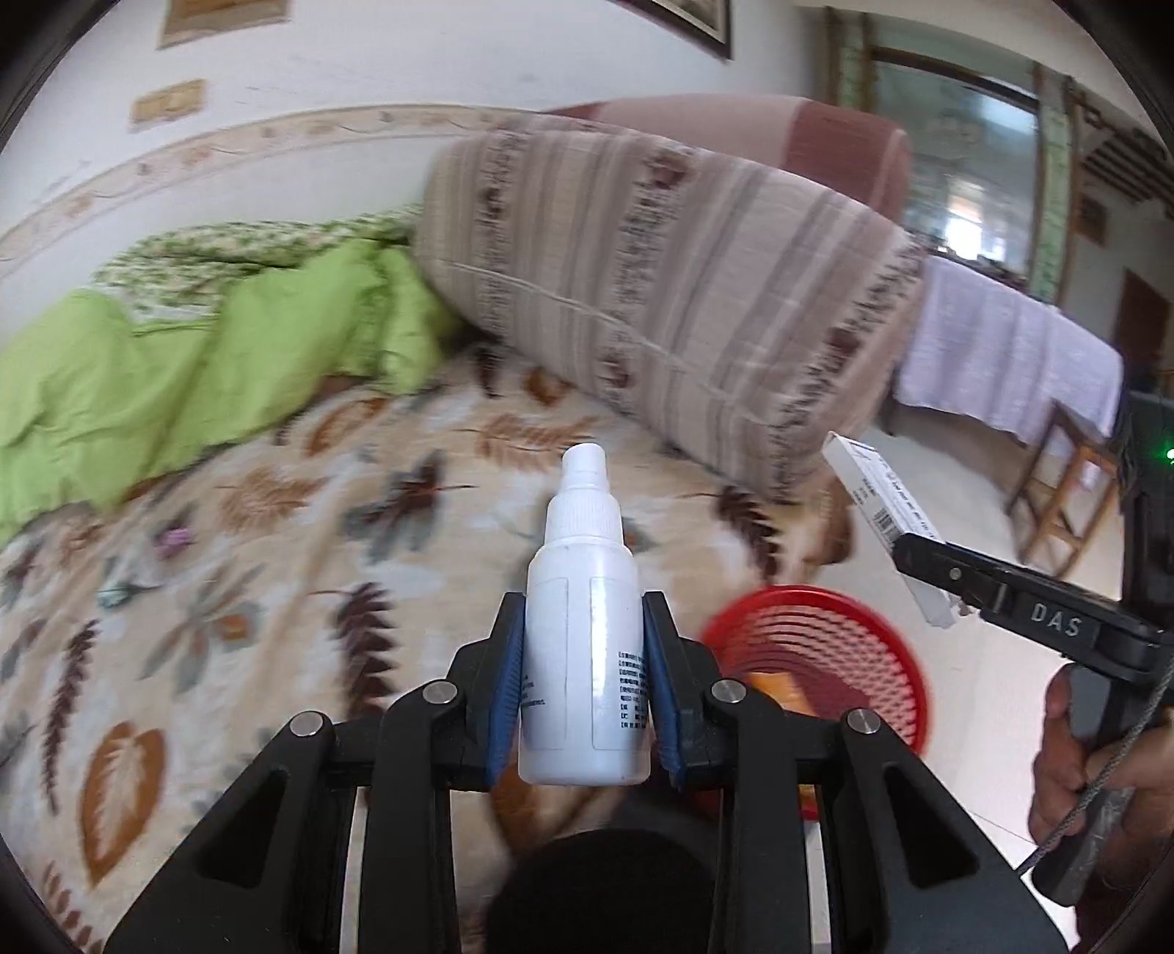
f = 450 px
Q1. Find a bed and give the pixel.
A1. (x=221, y=588)

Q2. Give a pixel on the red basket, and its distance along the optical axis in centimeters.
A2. (x=822, y=661), 36.7cm

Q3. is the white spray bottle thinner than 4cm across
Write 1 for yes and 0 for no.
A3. 1

